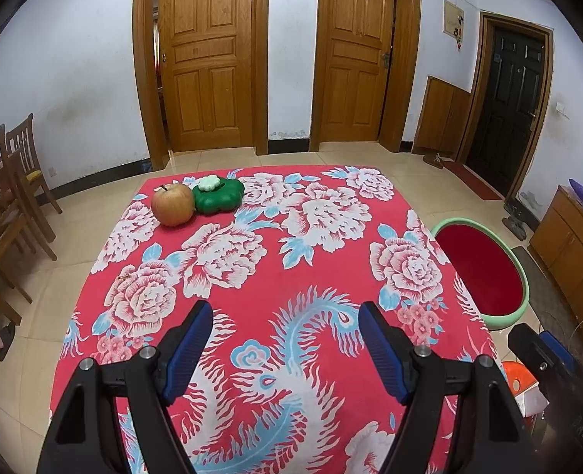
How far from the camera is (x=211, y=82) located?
5.174 feet

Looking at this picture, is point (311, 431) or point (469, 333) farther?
point (469, 333)

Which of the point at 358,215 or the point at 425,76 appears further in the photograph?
the point at 425,76

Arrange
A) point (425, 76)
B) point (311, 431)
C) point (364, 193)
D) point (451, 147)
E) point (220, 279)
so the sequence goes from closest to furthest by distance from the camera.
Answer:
1. point (311, 431)
2. point (220, 279)
3. point (364, 193)
4. point (425, 76)
5. point (451, 147)

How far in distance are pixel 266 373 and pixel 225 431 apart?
7.0cm

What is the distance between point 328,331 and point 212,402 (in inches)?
5.34

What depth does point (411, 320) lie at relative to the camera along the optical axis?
0.779 feet

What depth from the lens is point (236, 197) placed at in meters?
0.377

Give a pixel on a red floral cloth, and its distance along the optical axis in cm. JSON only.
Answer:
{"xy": [291, 256], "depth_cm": 30.8}

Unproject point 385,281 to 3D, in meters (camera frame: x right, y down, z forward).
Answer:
(0.119, 0.056, 0.282)

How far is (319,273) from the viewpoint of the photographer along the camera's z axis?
28.9 centimetres

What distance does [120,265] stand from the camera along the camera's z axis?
0.914ft

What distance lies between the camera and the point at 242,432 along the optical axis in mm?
148

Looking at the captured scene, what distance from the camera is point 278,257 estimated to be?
306 millimetres

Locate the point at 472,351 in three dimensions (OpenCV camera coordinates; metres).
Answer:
(0.219, 0.136, 0.198)

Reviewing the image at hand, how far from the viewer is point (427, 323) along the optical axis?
23.4 centimetres

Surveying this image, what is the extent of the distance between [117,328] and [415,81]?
2539 millimetres

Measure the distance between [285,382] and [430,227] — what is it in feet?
4.545

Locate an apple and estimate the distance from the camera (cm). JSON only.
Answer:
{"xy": [172, 209], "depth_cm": 31.5}
